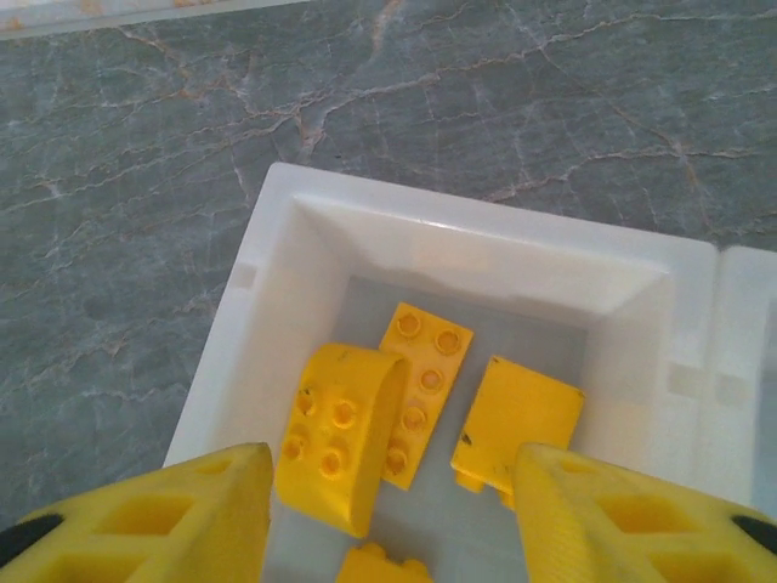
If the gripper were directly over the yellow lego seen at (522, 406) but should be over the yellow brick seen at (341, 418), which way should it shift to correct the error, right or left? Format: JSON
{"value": "left"}
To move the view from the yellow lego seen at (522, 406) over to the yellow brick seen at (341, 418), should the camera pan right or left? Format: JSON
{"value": "left"}
